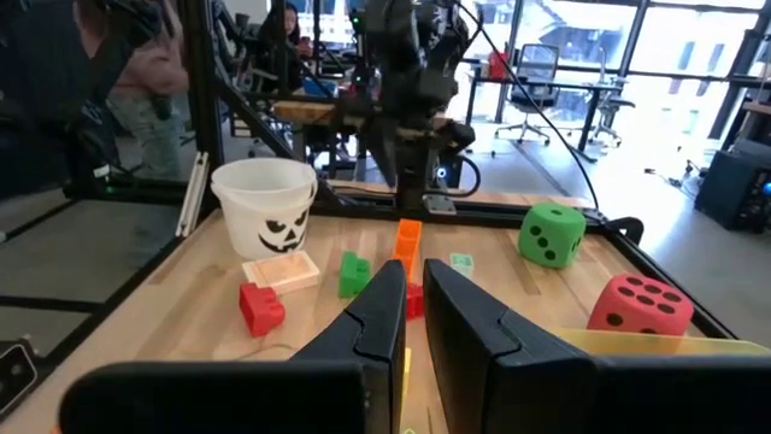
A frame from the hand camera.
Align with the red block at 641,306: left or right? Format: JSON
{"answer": "right"}
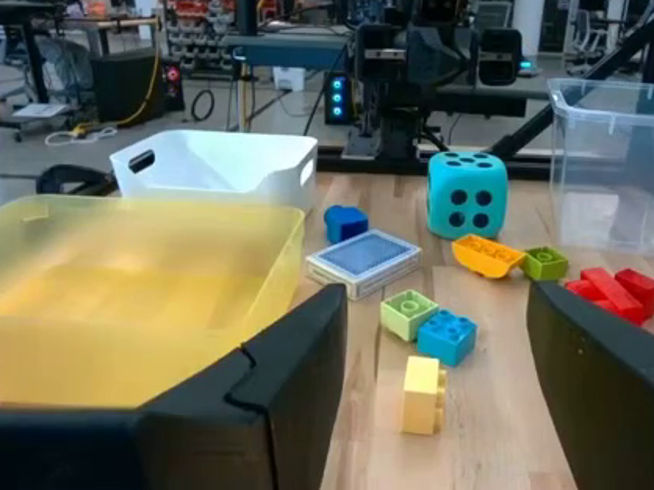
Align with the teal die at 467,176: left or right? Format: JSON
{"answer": "right"}
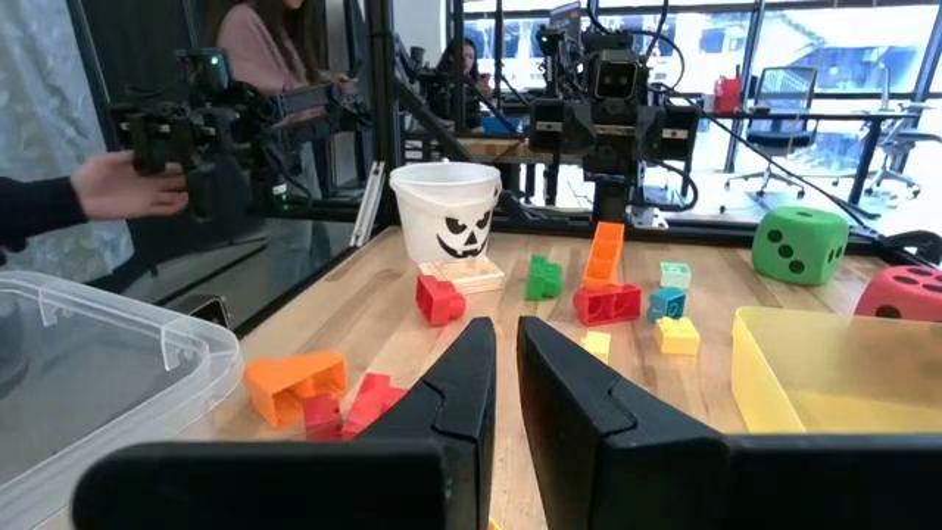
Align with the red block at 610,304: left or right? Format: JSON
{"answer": "right"}
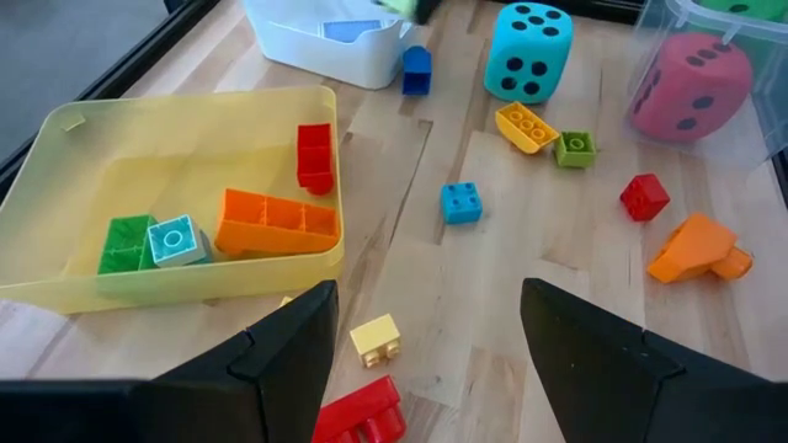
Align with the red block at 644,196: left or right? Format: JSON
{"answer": "right"}
